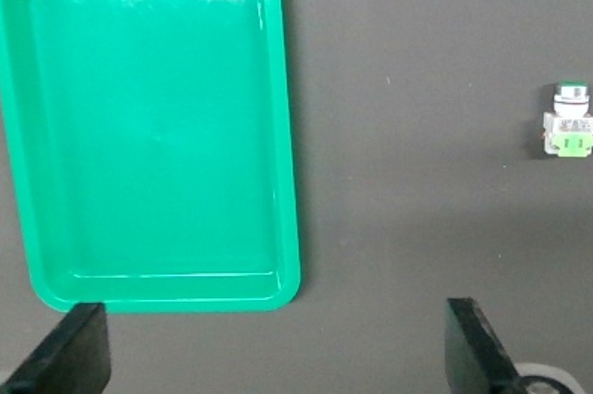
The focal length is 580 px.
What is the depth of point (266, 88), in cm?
52.9
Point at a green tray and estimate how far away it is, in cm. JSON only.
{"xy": [142, 75], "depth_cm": 53.8}
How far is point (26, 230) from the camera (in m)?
0.554
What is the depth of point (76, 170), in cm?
56.1
